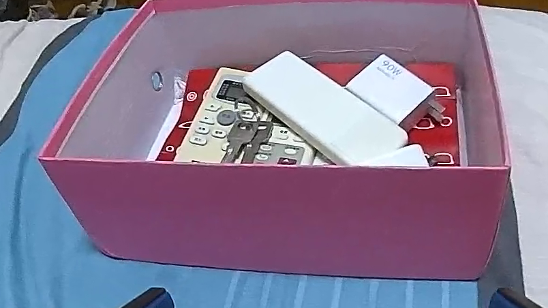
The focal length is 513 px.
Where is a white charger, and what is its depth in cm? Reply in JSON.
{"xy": [392, 85], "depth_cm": 39.9}
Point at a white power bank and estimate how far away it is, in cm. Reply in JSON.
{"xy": [324, 109], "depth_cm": 38.5}
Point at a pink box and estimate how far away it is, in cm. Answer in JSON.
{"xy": [293, 218], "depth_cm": 29.4}
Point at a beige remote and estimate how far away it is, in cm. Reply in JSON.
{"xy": [218, 126], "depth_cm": 40.2}
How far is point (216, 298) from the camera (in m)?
0.334
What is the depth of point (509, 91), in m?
0.455
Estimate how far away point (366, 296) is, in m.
0.326
